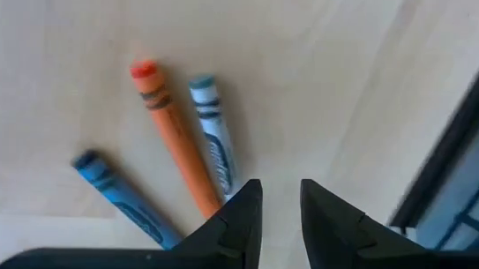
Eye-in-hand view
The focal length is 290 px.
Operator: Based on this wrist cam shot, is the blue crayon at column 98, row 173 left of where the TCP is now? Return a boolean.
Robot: True
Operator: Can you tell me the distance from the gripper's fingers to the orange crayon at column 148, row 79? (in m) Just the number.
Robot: 0.063
